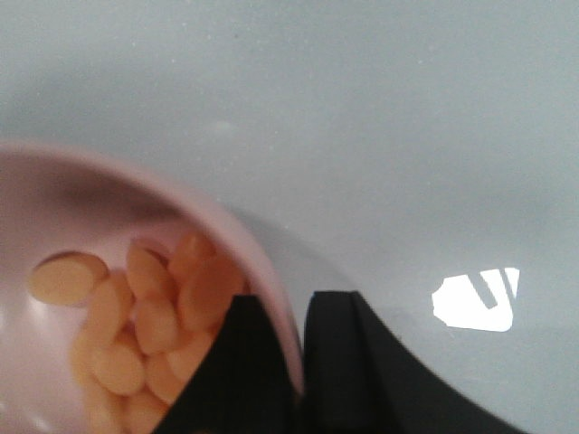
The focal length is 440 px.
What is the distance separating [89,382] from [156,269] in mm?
48

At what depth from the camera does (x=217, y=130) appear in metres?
0.15

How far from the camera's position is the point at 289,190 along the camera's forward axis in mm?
153

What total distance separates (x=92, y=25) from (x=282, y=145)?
7.9 centimetres

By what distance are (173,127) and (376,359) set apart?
0.362ft

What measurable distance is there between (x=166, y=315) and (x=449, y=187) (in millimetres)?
106

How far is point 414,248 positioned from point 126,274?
0.337 feet

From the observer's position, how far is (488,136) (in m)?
0.14

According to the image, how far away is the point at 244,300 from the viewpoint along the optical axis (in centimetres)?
11.0

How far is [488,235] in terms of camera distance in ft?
0.47

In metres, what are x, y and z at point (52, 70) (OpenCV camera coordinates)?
(-0.086, -0.049, 0.164)

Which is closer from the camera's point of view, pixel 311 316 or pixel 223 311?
pixel 311 316

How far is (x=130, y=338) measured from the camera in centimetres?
16.3

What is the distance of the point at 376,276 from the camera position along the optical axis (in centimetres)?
15.2

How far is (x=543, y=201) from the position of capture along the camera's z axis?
5.43 inches

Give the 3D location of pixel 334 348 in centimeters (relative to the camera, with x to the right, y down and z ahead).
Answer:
(1.0, 3.0, 9.4)

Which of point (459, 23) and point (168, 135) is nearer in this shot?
point (459, 23)

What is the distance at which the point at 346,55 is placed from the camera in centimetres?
14.2

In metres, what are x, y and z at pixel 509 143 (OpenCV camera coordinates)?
(0.068, -0.019, 0.137)

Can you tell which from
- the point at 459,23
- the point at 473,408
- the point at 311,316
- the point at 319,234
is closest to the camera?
the point at 473,408

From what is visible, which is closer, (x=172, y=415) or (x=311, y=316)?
(x=172, y=415)

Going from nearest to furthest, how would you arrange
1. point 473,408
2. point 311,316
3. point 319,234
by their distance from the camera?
point 473,408 < point 311,316 < point 319,234
